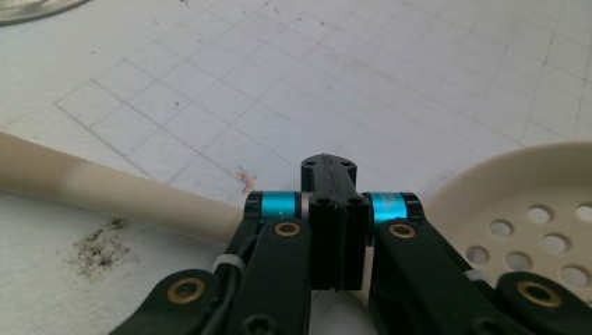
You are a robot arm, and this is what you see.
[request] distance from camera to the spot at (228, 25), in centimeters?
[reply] 18.0 cm
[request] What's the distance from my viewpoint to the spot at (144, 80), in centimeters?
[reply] 15.0 cm
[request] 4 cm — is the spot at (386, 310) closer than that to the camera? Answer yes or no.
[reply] no
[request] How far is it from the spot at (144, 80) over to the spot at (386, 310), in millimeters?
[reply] 147 mm
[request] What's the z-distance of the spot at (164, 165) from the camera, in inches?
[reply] 4.9 in
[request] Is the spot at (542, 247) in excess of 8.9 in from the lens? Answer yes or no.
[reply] no
